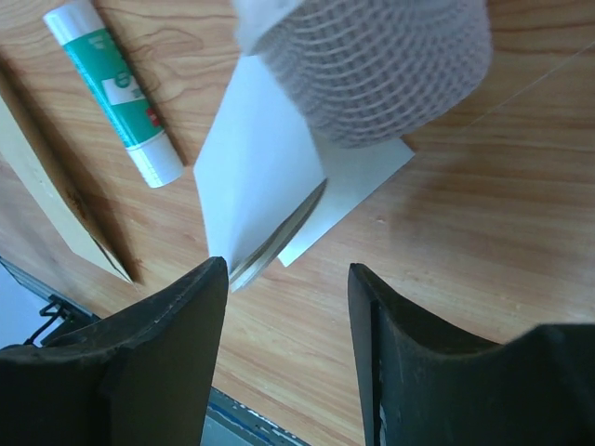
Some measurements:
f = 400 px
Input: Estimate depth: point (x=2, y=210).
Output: Around 51.4 cm.
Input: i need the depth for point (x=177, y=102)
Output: Approximately 17.7 cm.
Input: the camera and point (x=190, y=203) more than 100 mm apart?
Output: Yes
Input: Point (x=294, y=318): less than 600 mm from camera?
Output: Yes
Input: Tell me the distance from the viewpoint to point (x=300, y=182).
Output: The camera is 13.2 cm from point (x=300, y=182).
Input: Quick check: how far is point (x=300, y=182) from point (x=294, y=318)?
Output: Best guess: 13.0 cm.
